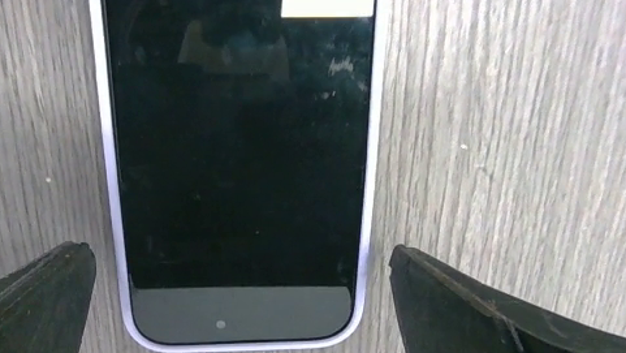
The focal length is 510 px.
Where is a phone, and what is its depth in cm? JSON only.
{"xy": [236, 0], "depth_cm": 12.9}
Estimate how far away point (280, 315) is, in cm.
16.3
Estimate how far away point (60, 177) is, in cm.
15.3
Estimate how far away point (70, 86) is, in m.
0.144
